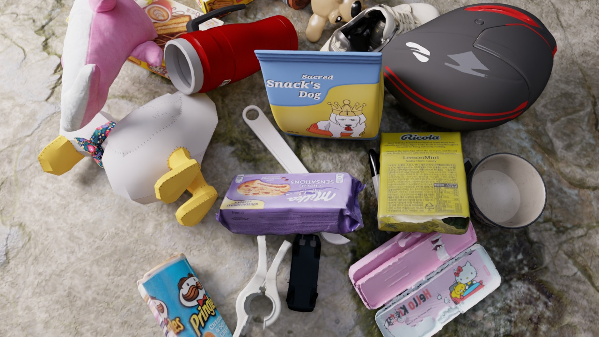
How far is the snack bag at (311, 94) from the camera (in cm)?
60.1
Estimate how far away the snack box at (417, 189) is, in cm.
61.8
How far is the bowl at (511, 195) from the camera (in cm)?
66.2
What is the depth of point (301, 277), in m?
0.62
